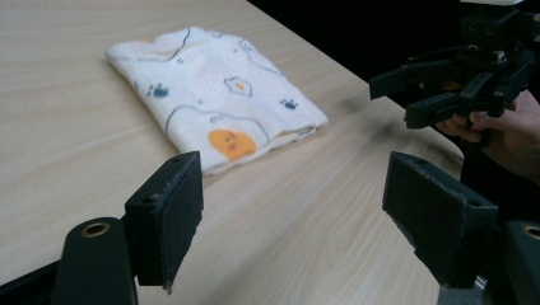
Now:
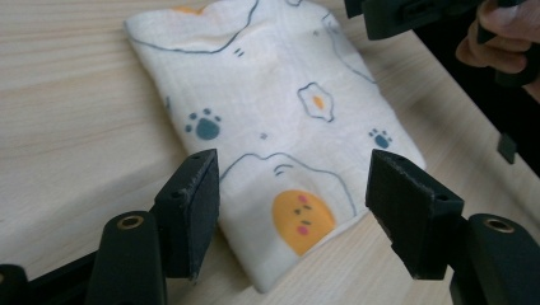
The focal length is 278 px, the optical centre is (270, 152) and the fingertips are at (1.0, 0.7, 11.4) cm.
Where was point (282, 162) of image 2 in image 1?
[215, 115]
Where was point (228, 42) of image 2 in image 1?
[172, 56]
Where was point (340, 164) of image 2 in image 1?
[257, 115]
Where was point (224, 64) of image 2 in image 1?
[171, 66]
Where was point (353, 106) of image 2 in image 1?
[266, 87]
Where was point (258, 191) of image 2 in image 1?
[198, 127]
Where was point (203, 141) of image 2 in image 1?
[158, 99]
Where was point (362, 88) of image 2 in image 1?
[272, 78]
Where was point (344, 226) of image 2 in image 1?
[264, 150]
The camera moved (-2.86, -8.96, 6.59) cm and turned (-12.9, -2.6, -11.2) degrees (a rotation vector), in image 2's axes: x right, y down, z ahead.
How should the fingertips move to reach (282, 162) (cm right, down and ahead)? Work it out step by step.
In image 1: (215, 115)
Lens distortion: small
Without the rotation = (215, 115) rotated by (12.9, 2.6, 11.2) degrees = (240, 40)
Shift in y = 40 - 162 = -122 px
Pixels from centre = 40 - 152 = -112 px
Depth = (focal length * move down - pixels from centre * move ahead) / shift = (278 * (-8.96) - (-112) * 6.59) / (-122) = (-2490.88 - (-738.08)) / (-122) = -1752.8 / (-122) = 14.4 cm
Right of the camera = (x - centre x) * depth / focal length = (282 - 270) * 14.4 / 278 = 0.6 cm
Down from the camera = (y - centre y) * depth / focal length = (162 - 152) * 14.4 / 278 = 0.5 cm
Offset = (right, down, depth) - fingertips = (0.6, 0.5, 14.4) - (1.0, 0.7, 11.4) = (-0.4, -0.2, 3.0) cm
Between the fingers? no
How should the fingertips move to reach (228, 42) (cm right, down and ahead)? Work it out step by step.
In image 1: (172, 56)
Lens distortion: small
Without the rotation = (172, 56) rotated by (12.9, 2.6, 11.2) degrees = (204, -38)
Shift in y = -38 - 42 = -80 px
Pixels from centre = -38 - 152 = -190 px
Depth = (focal length * move down - pixels from centre * move ahead) / shift = (278 * (-8.96) - (-190) * 6.59) / (-80) = (-2490.88 - (-1252.1)) / (-80) = -1238.78 / (-80) = 15.5 cm
Right of the camera = (x - centre x) * depth / focal length = (228 - 270) * 15.5 / 278 = -2.3 cm
Down from the camera = (y - centre y) * depth / focal length = (42 - 152) * 15.5 / 278 = -6.1 cm
Offset = (right, down, depth) - fingertips = (-2.3, -6.1, 15.5) - (1.0, 0.7, 11.4) = (-3.3, -6.8, 4.1) cm
Between the fingers? no
